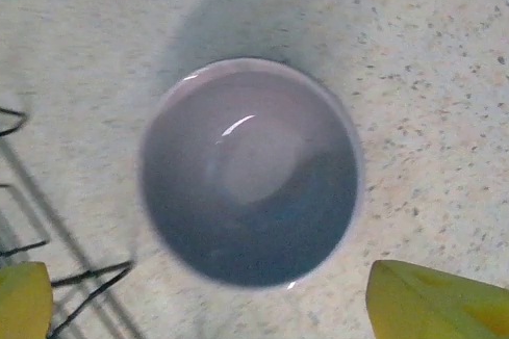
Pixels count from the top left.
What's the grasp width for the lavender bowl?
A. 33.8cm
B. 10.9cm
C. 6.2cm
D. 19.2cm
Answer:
B
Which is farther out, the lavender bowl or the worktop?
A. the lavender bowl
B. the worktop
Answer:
A
